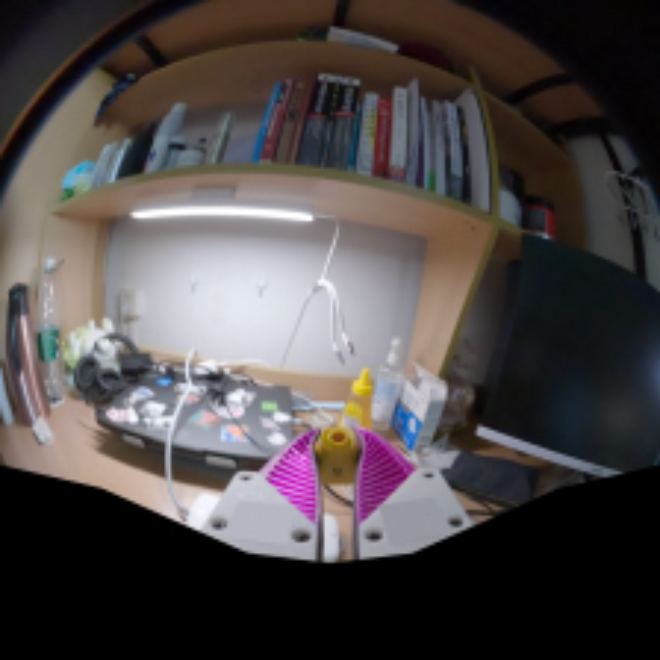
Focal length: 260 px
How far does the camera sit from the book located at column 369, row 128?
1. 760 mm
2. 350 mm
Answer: 2.
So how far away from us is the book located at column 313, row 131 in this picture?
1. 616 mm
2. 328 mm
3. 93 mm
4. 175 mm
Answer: 2.
